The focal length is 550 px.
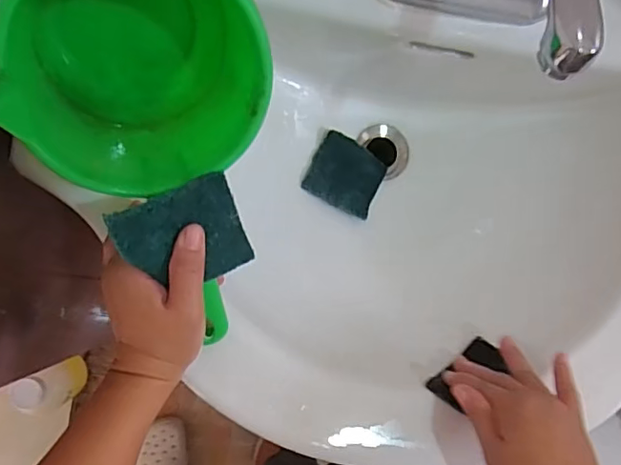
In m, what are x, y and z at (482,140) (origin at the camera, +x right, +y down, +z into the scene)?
(0.178, -0.095, 0.580)

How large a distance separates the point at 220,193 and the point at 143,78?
0.426ft

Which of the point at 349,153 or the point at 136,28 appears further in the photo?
the point at 349,153

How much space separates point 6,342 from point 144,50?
0.861 feet

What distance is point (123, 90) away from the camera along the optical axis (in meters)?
0.398

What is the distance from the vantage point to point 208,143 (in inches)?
14.30

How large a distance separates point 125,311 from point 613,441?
0.755 m

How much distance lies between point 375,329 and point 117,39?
0.315 metres

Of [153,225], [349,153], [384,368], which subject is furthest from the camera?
[349,153]

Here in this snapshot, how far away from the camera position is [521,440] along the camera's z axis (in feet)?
1.183

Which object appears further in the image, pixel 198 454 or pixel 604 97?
pixel 198 454

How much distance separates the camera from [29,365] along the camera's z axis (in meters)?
0.514

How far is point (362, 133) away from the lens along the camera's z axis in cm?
58.4

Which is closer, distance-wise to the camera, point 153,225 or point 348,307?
point 153,225

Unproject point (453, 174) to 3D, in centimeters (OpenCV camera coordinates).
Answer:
(15.2, -6.1, 59.1)

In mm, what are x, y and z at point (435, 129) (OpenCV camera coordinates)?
(132, -109, 590)

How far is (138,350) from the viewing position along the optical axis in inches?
13.71

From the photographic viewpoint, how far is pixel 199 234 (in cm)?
33.8

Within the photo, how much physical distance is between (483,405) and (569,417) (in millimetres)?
63

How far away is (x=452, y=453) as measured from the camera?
425 millimetres

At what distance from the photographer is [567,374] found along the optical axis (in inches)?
16.62

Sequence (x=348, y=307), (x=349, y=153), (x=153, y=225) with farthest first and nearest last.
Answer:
(x=349, y=153) > (x=348, y=307) > (x=153, y=225)

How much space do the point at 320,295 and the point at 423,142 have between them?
8.20 inches
